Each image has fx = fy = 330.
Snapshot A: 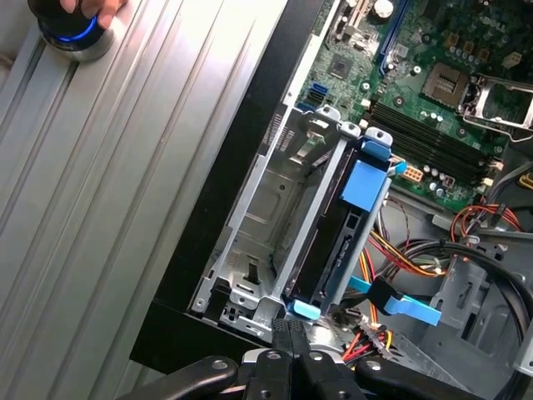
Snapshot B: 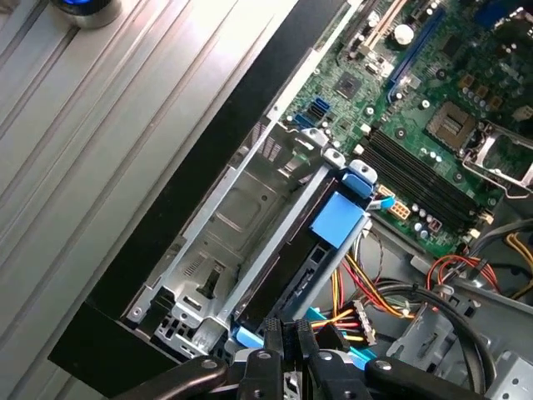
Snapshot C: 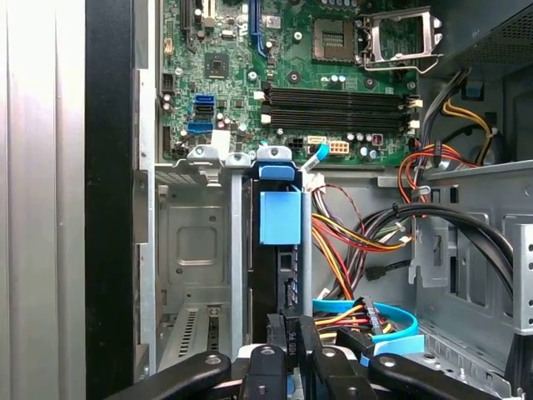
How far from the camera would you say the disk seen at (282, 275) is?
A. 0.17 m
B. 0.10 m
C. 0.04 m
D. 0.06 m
A
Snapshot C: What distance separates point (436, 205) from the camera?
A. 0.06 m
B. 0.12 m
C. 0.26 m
C
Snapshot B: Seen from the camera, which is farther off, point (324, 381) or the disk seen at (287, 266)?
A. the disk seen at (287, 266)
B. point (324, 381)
A
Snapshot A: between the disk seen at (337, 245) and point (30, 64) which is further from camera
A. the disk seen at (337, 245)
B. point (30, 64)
B
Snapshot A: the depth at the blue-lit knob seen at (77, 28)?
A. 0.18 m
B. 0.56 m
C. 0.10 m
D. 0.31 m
D
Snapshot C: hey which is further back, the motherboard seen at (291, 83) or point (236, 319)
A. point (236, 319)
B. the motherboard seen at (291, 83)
B
